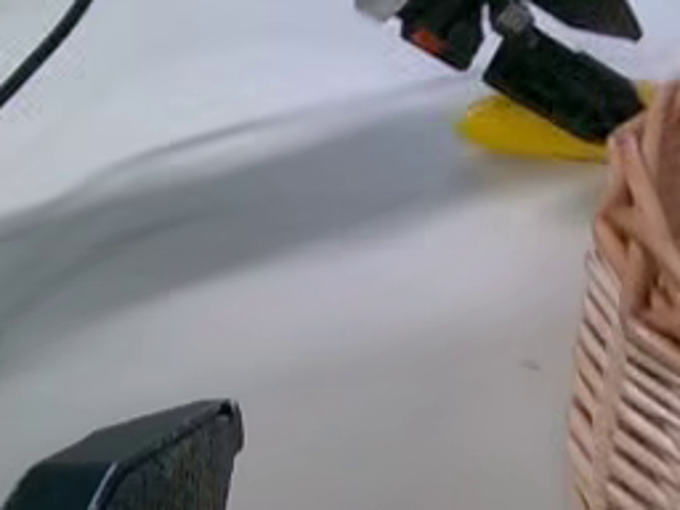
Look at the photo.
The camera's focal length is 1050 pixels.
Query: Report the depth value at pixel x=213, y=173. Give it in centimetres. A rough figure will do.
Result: 42 cm
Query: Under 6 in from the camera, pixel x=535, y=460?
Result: no
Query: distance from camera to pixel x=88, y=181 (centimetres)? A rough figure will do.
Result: 42 cm
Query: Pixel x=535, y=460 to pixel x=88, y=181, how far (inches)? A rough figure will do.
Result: 9 in
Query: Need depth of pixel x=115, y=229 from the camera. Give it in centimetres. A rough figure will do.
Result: 39 cm
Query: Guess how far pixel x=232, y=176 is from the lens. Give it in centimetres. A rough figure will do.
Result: 42 cm
